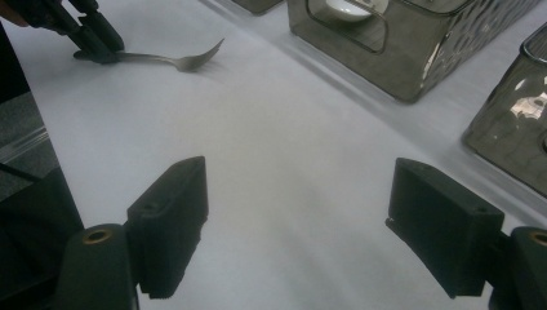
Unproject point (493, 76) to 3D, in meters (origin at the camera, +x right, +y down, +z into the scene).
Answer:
(0.179, -0.064, 0.227)

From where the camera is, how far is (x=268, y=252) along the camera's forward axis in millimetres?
174

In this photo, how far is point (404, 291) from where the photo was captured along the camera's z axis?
6.07 inches

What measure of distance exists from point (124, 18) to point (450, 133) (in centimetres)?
37.5

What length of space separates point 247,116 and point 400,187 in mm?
163

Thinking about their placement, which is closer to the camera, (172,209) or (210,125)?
(172,209)

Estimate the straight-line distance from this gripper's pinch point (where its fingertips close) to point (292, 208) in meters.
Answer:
0.081

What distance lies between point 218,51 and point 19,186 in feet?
3.753

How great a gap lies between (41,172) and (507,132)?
4.438ft

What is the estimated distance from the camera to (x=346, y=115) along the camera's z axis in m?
0.224

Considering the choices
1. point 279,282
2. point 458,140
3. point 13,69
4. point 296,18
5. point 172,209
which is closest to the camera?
point 172,209

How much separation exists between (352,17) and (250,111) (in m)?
0.132

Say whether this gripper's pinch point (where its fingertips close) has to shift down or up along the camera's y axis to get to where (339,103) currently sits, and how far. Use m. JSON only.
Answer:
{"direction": "up", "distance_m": 0.049}

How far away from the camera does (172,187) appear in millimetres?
77

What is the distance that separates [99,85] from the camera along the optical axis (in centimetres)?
28.1

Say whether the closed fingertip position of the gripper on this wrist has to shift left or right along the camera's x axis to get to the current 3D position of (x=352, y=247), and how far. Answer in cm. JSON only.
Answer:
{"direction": "right", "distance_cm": 3.9}

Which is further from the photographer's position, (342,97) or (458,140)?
(342,97)

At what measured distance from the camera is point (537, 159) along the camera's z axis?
0.531 ft

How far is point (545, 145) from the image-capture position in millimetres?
154

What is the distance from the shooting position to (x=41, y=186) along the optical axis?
0.312 meters

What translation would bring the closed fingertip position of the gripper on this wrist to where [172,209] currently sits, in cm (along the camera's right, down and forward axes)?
(-3.4, 0.7, -4.4)

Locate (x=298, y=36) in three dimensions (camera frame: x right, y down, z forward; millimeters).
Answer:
(26, -120, 285)

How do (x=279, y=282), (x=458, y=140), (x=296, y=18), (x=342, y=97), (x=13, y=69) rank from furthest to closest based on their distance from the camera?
1. (x=13, y=69)
2. (x=296, y=18)
3. (x=342, y=97)
4. (x=458, y=140)
5. (x=279, y=282)

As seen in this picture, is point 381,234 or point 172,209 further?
point 381,234

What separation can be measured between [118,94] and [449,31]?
0.913ft

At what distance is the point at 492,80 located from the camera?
0.225 m

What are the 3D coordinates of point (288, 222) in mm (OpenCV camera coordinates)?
(10, 44, 183)
